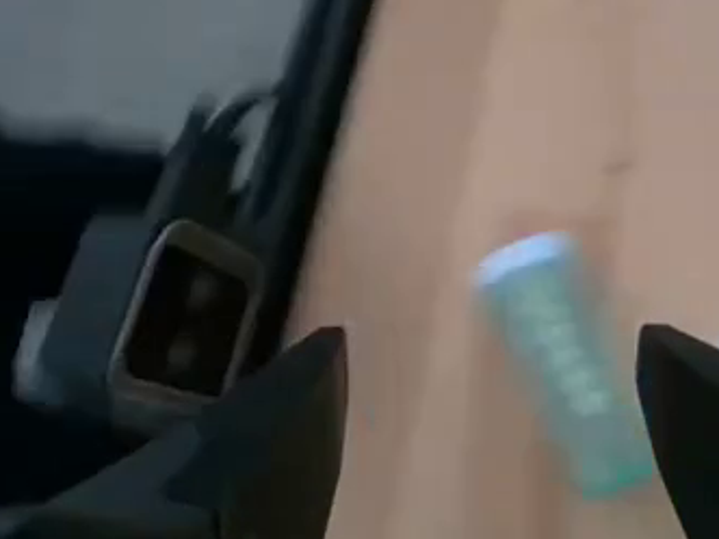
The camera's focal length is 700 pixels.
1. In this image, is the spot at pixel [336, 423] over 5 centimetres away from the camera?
yes
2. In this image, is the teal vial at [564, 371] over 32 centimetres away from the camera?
no
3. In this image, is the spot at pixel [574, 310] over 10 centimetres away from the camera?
yes
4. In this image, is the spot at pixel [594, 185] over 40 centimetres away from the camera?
no
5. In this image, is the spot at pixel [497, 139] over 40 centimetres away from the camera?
no
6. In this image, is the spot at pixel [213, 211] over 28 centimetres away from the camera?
no
